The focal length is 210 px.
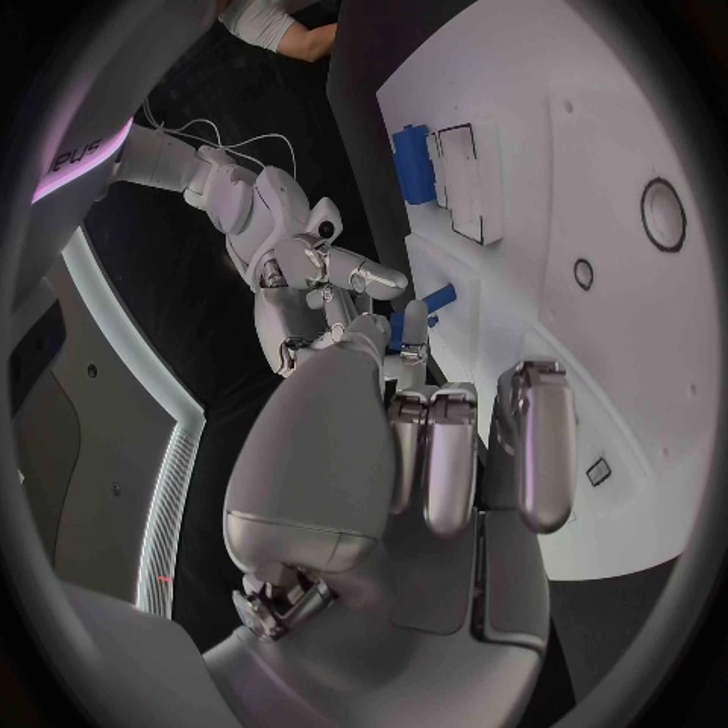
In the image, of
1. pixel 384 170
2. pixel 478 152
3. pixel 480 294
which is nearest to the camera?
pixel 478 152

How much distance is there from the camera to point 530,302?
113 millimetres

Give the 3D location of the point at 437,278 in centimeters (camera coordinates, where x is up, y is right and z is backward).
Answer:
(8.4, 8.6, -22.9)

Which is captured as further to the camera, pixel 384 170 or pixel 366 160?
pixel 366 160

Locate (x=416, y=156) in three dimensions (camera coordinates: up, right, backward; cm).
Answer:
(14.3, 4.3, -13.8)

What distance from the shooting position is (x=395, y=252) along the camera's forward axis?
1.329 feet

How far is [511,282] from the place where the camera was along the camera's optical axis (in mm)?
125

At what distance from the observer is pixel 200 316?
88.3 centimetres

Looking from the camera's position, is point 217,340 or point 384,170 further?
point 217,340

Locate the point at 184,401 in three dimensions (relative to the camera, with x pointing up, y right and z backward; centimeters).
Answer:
(-19.7, -123.4, -107.0)

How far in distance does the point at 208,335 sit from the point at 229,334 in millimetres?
138

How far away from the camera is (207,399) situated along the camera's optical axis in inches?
49.66

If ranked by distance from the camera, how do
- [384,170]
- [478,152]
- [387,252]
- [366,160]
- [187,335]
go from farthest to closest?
[187,335] → [387,252] → [366,160] → [384,170] → [478,152]

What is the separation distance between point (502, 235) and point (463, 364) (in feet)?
0.50

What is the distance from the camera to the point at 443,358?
34.4 centimetres

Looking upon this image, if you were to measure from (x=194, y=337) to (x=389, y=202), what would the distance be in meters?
1.21

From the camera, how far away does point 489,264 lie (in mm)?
144

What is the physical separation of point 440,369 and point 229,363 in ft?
4.12

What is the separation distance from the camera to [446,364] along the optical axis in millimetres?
339

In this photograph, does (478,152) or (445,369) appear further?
(445,369)

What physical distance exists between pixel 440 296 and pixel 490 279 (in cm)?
5.7

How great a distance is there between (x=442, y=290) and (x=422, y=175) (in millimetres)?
94

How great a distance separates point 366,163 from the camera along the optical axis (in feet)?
1.09
